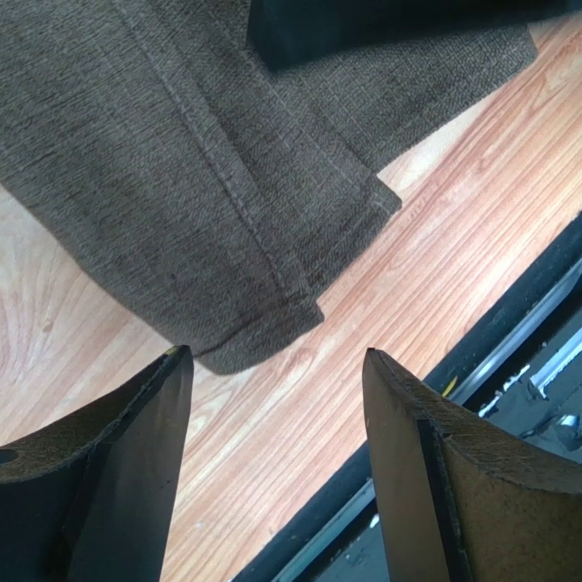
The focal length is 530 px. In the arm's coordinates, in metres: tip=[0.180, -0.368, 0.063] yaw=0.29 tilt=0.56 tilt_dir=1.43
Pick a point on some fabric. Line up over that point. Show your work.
Fabric: pixel (191, 164)
Going straight down, the gripper lands at: (253, 316)
Offset right in the image ~ -0.018 m
Offset up in the image ~ 0.050 m
Image right, in the arm's axes = (cos(yaw), sin(yaw)) = (cos(0.29), sin(0.29)) = (0.958, 0.286)
Image up, in the arm's axes = (-sin(yaw), cos(yaw)) = (-0.286, 0.958)
Move = offset right * image right + offset up * image up = -0.018 * (0.958, 0.286) + 0.050 * (-0.286, 0.958) = (-0.032, 0.043) m
New position = tip + move = (0.180, -0.368) + (-0.032, 0.043) = (0.148, -0.325) m
Distance to move = sqrt((-0.032)**2 + 0.043**2) = 0.054 m
Already lined up (within 0.02 m)? 0.054 >= 0.02, so no
